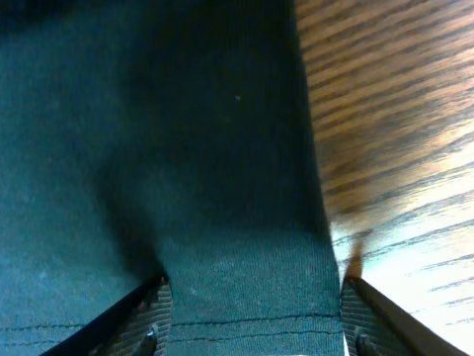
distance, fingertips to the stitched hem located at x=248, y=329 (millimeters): 11
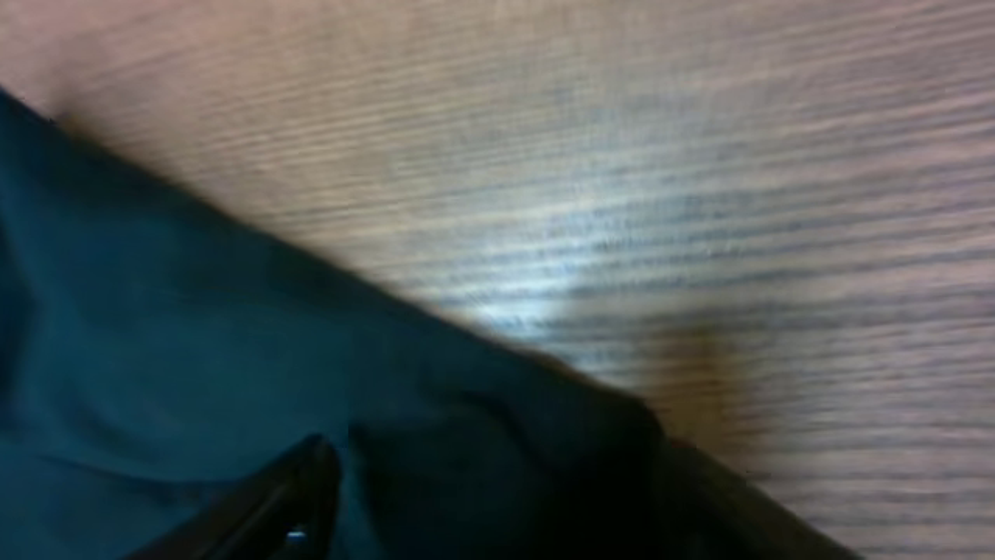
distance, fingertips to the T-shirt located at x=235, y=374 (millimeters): 77
